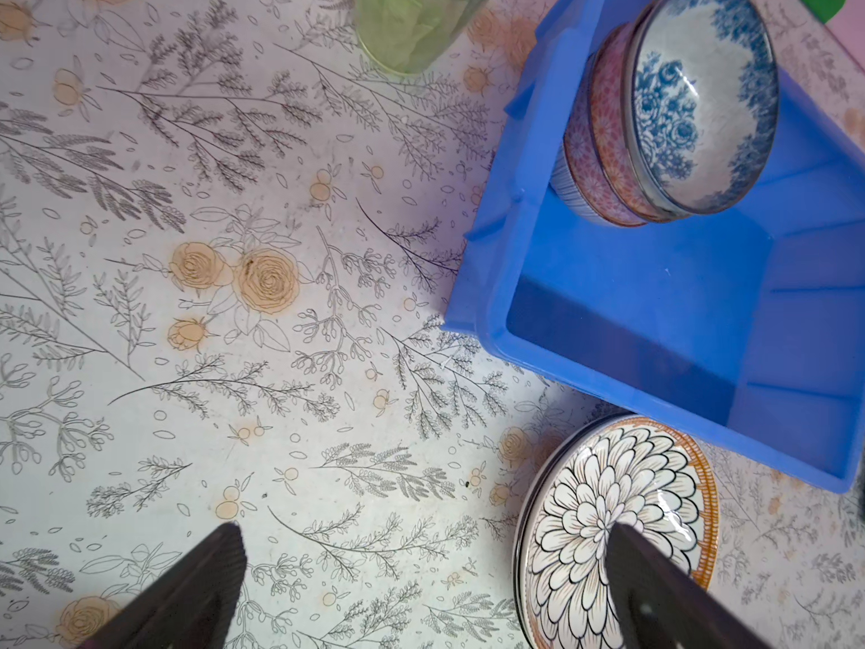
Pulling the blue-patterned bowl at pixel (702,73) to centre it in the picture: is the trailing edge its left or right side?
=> right
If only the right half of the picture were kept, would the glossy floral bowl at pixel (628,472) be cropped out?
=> no
